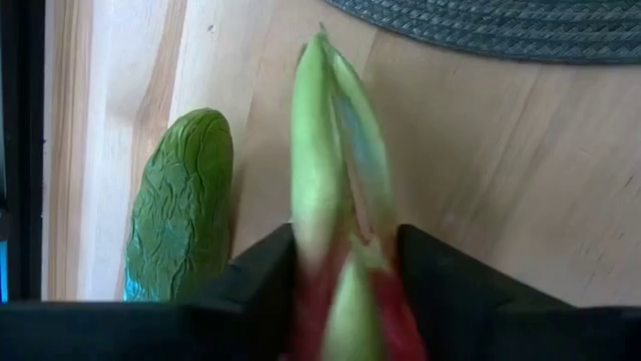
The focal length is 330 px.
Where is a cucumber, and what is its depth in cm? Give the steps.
Pixel: (180, 217)
Endpoints: (134, 203), (230, 206)
Apparent span = sqrt((230 - 134)^2 + (206 - 203)^2) = 96 px
Real span ≈ 3.6 cm
Distance from the camera = focal length * real span / apparent span = 330 * 3.6 / 96 = 12.4 cm
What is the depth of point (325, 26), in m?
0.120
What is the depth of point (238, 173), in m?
0.149
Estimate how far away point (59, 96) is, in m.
0.181
